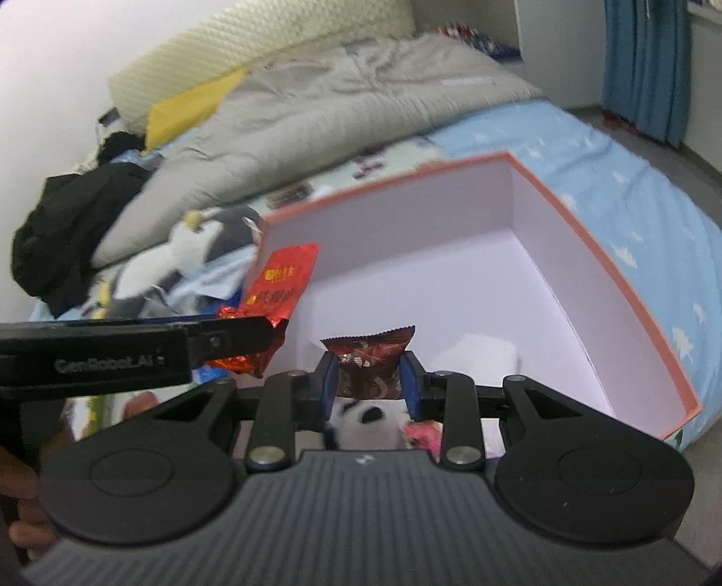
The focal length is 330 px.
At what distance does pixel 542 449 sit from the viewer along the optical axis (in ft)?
0.17

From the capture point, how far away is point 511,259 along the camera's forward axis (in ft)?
1.27

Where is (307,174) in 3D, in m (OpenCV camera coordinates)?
(-0.118, -0.213, 0.656)

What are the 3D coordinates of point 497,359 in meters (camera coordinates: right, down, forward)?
(0.122, 0.075, 0.289)

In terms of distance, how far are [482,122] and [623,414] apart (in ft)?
2.12

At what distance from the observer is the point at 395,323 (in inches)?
14.73

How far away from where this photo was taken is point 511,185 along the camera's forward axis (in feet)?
1.23

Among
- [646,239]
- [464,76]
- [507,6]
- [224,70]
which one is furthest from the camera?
[224,70]

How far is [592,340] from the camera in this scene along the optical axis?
0.855ft

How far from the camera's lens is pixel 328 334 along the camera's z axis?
15.27 inches

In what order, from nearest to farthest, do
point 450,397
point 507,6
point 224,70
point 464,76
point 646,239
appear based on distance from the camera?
1. point 450,397
2. point 646,239
3. point 464,76
4. point 507,6
5. point 224,70

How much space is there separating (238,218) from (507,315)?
1.219 feet

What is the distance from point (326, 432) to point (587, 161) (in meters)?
0.61

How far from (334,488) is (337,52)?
1.76 meters

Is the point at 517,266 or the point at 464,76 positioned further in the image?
the point at 464,76

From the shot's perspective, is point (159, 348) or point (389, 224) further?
point (389, 224)

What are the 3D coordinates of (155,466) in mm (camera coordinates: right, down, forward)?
(-39, 35, 46)

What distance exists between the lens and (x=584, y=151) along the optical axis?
51.6 centimetres

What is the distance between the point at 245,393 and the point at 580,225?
0.28m

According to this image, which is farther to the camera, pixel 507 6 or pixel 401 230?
pixel 507 6

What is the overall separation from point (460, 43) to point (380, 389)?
1.32 meters

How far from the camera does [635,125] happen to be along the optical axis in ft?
4.74

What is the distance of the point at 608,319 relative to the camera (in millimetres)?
226
